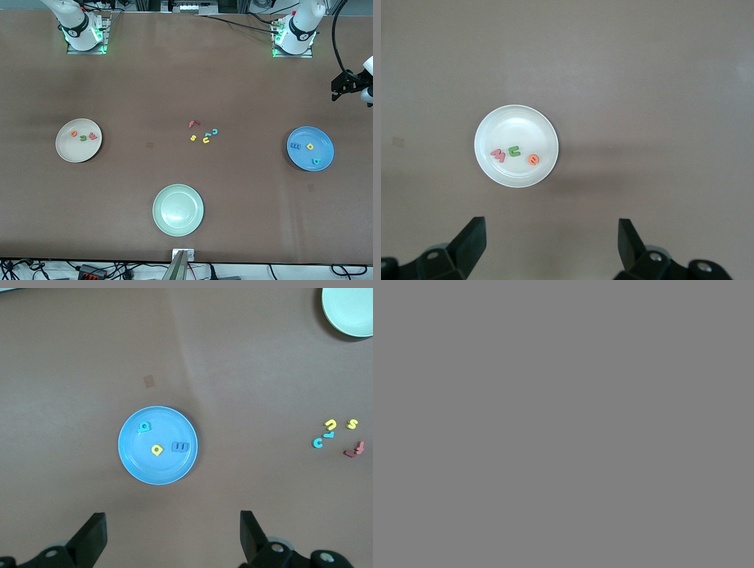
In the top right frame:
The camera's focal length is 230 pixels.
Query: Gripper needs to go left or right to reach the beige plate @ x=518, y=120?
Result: Left
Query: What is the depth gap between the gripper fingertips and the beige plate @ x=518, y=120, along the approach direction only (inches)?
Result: ~15.3 inches
